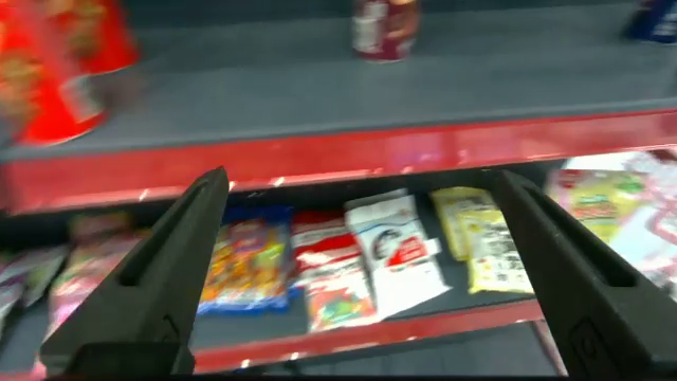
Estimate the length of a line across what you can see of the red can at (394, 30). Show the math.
True size ~ 7.2 cm
Opposite edges: (353, 30), (417, 30)
Size in pixels = 417 - 353 = 64 px
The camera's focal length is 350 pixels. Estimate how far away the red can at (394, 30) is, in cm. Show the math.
Distance = focal length * true size / size in pixels = 350 * 7.2 / 64 = 39.4 cm
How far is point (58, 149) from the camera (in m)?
0.284
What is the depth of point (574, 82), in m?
0.368
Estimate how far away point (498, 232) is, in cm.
71.5
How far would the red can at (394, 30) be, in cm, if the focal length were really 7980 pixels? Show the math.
Distance = focal length * true size / size in pixels = 7980 * 7.2 / 64 = 897.8 cm
